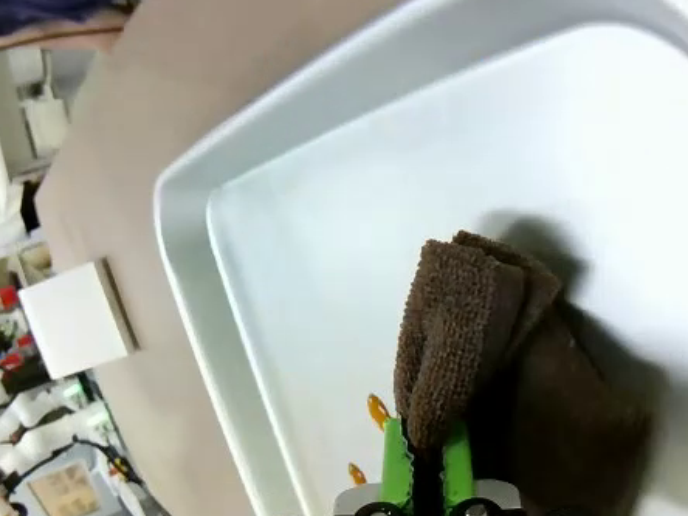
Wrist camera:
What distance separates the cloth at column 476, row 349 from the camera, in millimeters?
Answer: 118mm
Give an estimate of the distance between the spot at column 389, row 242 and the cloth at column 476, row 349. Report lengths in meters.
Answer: 0.074m
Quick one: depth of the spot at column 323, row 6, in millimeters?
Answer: 175mm
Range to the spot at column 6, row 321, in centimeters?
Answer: 222.8cm
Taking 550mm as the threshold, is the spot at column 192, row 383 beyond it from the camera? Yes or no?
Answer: No
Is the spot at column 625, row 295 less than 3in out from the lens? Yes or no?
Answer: No
